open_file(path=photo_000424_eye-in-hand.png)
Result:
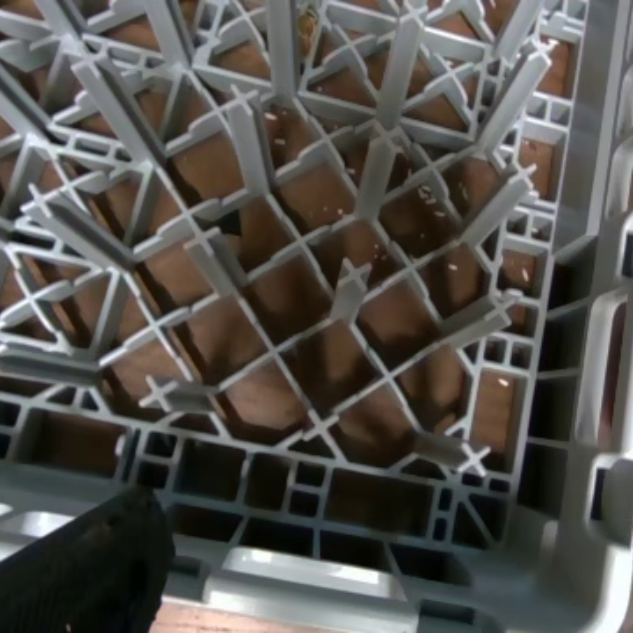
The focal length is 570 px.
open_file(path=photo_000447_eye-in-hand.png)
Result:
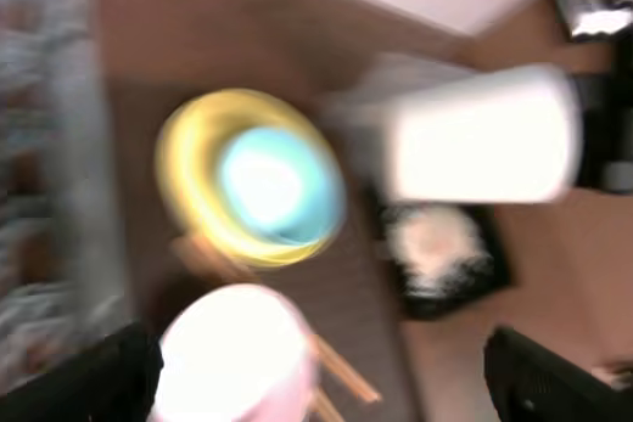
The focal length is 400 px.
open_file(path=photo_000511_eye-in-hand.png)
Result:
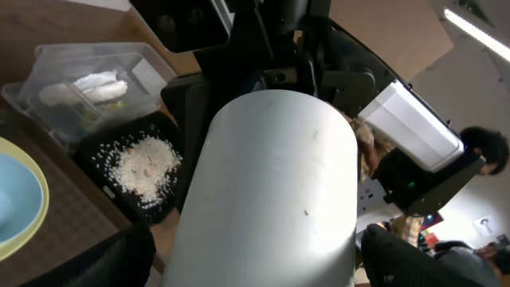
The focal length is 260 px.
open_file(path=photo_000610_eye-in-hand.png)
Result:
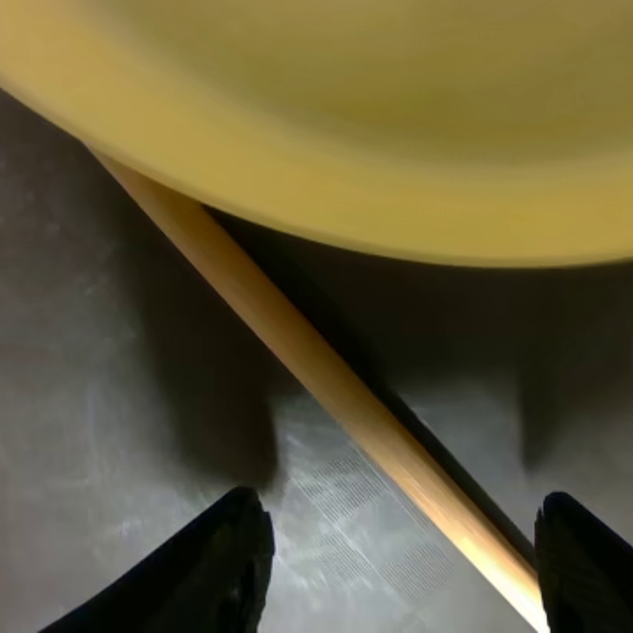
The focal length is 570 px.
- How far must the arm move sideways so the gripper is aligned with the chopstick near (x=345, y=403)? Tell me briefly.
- Maybe 9 mm to the left.
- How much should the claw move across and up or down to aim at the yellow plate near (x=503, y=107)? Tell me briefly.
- About 16 mm to the right and 63 mm up.
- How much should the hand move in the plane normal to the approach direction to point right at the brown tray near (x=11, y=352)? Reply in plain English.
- 63 mm to the left and 26 mm up to line up with the brown tray near (x=11, y=352).
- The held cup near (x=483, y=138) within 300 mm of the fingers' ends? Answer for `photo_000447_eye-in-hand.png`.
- Yes.
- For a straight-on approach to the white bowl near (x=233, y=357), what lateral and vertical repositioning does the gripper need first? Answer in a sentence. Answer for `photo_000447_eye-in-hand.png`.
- Move the gripper 69 mm to the left and 175 mm down.
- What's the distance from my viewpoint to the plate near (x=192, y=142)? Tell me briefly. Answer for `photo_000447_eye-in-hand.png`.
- Estimated at 366 mm.
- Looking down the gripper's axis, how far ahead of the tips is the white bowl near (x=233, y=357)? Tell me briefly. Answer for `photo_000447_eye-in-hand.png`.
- Something like 157 mm.
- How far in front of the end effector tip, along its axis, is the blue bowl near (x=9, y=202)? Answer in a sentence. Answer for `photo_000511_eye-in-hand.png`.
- I'd say 174 mm.
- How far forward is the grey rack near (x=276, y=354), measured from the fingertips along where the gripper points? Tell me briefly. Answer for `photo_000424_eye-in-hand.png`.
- 159 mm along the approach axis.
